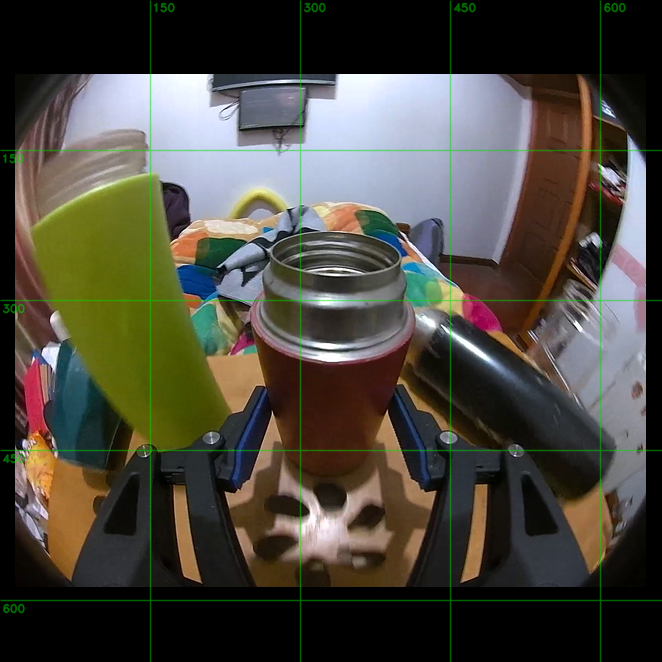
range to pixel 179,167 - 1.07 m
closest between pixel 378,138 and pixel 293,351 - pixel 293,351
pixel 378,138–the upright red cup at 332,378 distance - 1.72 m
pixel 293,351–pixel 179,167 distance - 1.73 m
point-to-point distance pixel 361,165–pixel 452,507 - 1.71 m
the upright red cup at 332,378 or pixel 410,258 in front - the upright red cup at 332,378
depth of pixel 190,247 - 0.56 m
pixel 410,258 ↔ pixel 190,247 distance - 0.61 m
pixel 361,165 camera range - 1.32 m
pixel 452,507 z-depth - 0.04 m
